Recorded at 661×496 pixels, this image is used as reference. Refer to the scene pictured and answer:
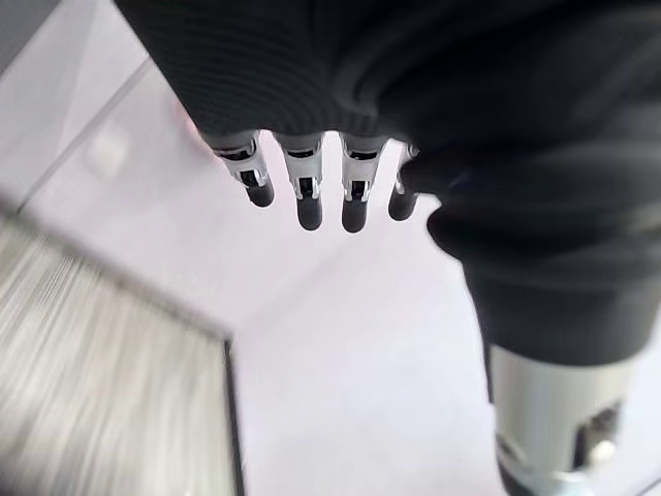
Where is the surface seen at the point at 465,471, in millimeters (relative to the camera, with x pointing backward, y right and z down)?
(-654, 257, 411)

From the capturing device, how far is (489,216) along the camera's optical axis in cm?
6.2

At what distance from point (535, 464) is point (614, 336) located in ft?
0.178

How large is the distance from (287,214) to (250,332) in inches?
17.42

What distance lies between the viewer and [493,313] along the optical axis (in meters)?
0.077

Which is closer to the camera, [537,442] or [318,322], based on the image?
[537,442]

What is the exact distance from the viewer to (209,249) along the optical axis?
41.34 inches

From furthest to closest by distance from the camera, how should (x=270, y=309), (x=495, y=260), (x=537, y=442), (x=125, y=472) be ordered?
(x=270, y=309) → (x=125, y=472) → (x=537, y=442) → (x=495, y=260)

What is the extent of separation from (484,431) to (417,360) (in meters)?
0.207

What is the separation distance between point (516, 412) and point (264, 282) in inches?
46.60

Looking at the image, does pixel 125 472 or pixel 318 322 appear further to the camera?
pixel 318 322

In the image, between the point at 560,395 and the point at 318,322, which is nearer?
the point at 560,395

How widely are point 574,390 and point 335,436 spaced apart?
0.835 meters

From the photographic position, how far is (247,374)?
1.054 m

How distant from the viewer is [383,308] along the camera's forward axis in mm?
953

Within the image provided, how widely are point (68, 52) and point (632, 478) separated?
4.256ft

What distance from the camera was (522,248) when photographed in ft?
0.200

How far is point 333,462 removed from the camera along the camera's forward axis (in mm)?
777

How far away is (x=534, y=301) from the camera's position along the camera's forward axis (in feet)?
0.225

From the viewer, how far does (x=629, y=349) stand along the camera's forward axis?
68 mm

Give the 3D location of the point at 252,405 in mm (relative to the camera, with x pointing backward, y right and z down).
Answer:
(-975, -257, 415)

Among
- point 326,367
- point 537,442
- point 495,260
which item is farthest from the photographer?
point 326,367

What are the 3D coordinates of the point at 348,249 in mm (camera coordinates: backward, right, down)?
(-1158, 38, -66)
